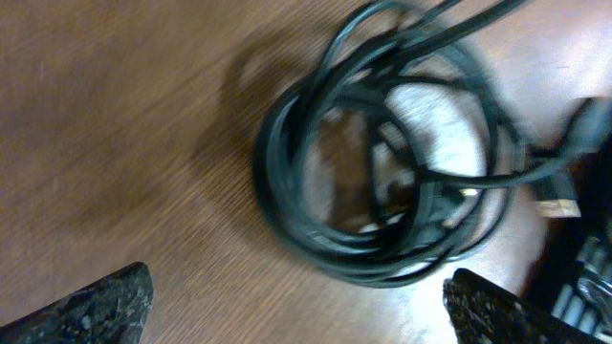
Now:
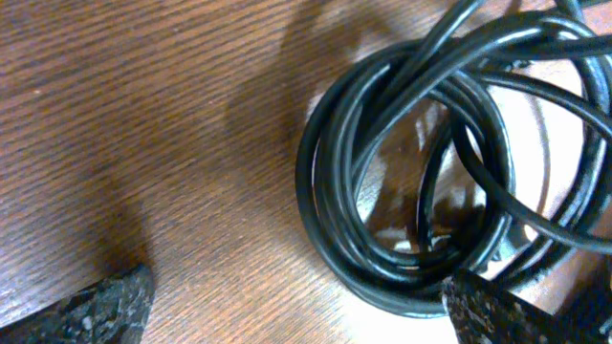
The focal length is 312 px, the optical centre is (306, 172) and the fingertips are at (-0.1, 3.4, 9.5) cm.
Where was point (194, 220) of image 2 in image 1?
[187, 248]
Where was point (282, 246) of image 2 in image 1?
[263, 252]
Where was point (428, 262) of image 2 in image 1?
[385, 232]
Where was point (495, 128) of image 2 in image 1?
[401, 117]
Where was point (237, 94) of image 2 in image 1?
[196, 146]
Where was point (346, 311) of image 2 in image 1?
[335, 295]
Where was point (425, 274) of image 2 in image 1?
[384, 244]
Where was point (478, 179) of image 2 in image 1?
[402, 159]
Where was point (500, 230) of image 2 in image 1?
[433, 194]
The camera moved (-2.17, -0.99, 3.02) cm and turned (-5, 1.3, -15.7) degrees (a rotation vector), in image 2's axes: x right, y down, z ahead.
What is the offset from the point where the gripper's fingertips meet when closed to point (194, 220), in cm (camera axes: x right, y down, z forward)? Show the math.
In image 1: (187, 248)
Lens distortion: small
Corrected for the turn = (187, 248) rotated by (5, -1.3, 15.7) degrees = (168, 185)
Parallax in y = 185 − 220 = -35 px
Pixels from centre = 185 − 172 = 13 px
Depth = (focal length × move down − pixels from centre × move ahead) / parallax = (312 × (-0.99) − 13 × 3.02) / (-35) = (-308.88 − 39.26) / (-35) = -348.14 / (-35) = 9.9 cm
Right of the camera = (x − centre x) × depth / focal length = (194 − 306) × 9.9 / 312 = -3.6 cm
Down from the camera = (y − centre y) × depth / focal length = (220 − 172) × 9.9 / 312 = 1.5 cm
From the fingertips = (right, down, depth) − fingertips = (-3.6, 1.5, 9.9) − (-0.1, 3.4, 9.5) = (-3.5, -1.9, 0.4) cm
If I closed now, would that point be between the fingertips? maybe
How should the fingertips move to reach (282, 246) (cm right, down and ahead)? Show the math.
In image 1: (263, 252)
Lens distortion: small
Corrected for the turn = (263, 252) rotated by (5, -1.3, 15.7) degrees = (240, 209)
Parallax in x = 240 − 282 = -42 px
Pixels from centre = 240 − 306 = -66 px
Depth = (focal length × move right − pixels from centre × move ahead) / parallax = (312 × (-2.17) − (-66) × 3.02) / (-42) = (-677.04 − (-199.32)) / (-42) = -477.72 / (-42) = 11.4 cm
Right of the camera = (x − centre x) × depth / focal length = (282 − 306) × 11.4 / 312 = -0.9 cm
Down from the camera = (y − centre y) × depth / focal length = (246 − 172) × 11.4 / 312 = 2.7 cm
From the fingertips = (right, down, depth) − fingertips = (-0.9, 2.7, 11.4) − (-0.1, 3.4, 9.5) = (-0.8, -0.7, 1.9) cm
If I closed now, would that point be between the fingertips? no
